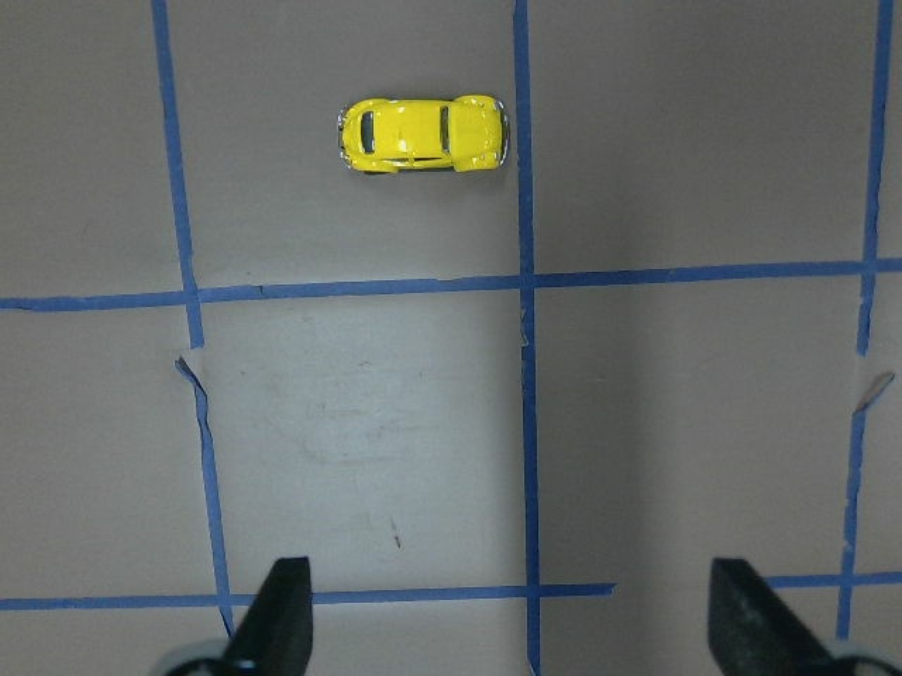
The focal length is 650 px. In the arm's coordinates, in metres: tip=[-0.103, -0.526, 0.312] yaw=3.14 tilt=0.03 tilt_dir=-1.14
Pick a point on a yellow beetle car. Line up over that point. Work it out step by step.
Yellow beetle car: at (386, 134)
Spot straight below the gripper: (480, 380)
Offset right in the picture ≈ -0.058 m
Offset up in the picture ≈ 0.167 m
Picture right, in the arm's axes = (cos(yaw), sin(yaw)) = (cos(3.14), sin(3.14)) = (-1.000, 0.002)
Picture up, in the arm's axes = (-sin(yaw), cos(yaw)) = (-0.002, -1.000)
Move = offset right * picture right + offset up * picture up = -0.058 * (-1.000, 0.002) + 0.167 * (-0.002, -1.000) = (0.058, -0.167) m
Goal = tip + move = (-0.103, -0.526) + (0.058, -0.167) = (-0.045, -0.693) m
Length of the move = sqrt(0.058^2 + (-0.167)^2) = 0.177 m
Lined up before the move (within 0.02 m)? 0.177 >= 0.02, so no
